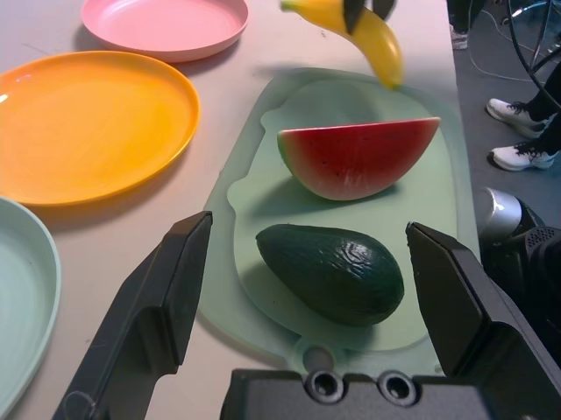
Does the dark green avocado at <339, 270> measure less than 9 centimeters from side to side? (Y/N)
Y
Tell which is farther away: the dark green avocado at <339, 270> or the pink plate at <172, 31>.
The pink plate
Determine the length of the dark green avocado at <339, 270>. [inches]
3.7 inches
